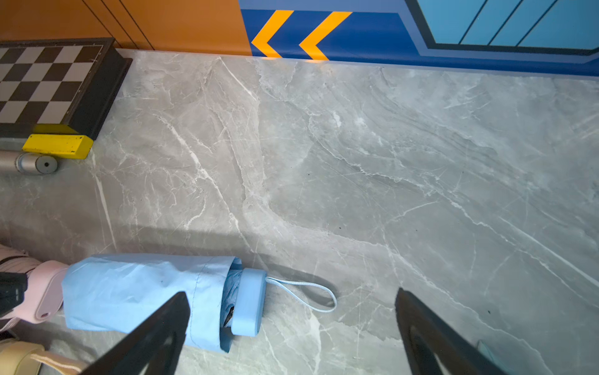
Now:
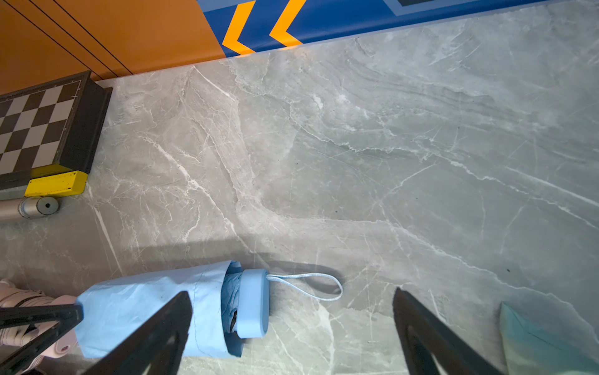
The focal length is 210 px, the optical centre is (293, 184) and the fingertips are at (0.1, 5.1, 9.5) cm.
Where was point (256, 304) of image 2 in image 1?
[253, 304]
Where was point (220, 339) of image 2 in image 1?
[215, 333]
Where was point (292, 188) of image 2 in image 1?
[301, 197]
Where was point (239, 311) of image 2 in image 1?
[236, 308]
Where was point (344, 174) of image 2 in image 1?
[352, 193]
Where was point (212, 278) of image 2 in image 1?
[216, 272]
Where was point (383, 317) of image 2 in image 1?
[371, 336]
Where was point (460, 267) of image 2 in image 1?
[447, 301]
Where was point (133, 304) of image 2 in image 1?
[130, 283]
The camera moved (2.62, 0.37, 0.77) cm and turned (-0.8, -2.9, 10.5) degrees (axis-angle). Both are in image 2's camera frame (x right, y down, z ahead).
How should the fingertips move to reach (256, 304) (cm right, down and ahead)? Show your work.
Same point in image 1: (253, 304)
Lens distortion: small
Corrected for the turn = (253, 304) rotated by (0.8, 2.9, -10.5) degrees = (286, 304)
Disparity in x = 286 - 256 = 30 px
Pixels from centre = 286 - 293 = -7 px
Depth = (focal length * move right - pixels from centre * move ahead) / disparity = (210 * 2.62 - (-7) * 0.77) / 30 = (550.2 - (-5.39)) / 30 = 555.59 / 30 = 18.5 cm
Right of the camera ~ -3.3 cm
Down from the camera ~ 9.9 cm
From the fingertips = (right, down, depth) - fingertips = (-3.3, 9.9, 18.5) - (0.1, 5.1, 9.5) = (-3.4, 4.8, 9.0) cm
Between the fingers? no
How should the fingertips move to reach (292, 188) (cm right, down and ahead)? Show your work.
Same point in image 1: (301, 197)
Lens distortion: small
Corrected for the turn = (301, 197) rotated by (0.8, 2.9, -10.5) degrees = (314, 191)
Disparity in x = 314 - 292 = 22 px
Pixels from centre = 314 - 293 = 21 px
Depth = (focal length * move right - pixels from centre * move ahead) / disparity = (210 * 2.62 - 21 * 0.77) / 22 = (550.2 - 16.17) / 22 = 534.03 / 22 = 24.3 cm
Right of the camera = (x - centre x) * depth / focal length = (292 - 293) * 24.3 / 210 = -0.1 cm
Down from the camera = (y - centre y) * depth / focal length = (188 - 184) * 24.3 / 210 = 0.5 cm
From the fingertips = (right, down, depth) - fingertips = (-0.1, 0.5, 24.3) - (0.1, 5.1, 9.5) = (-0.2, -4.6, 14.8) cm
Between the fingers? no
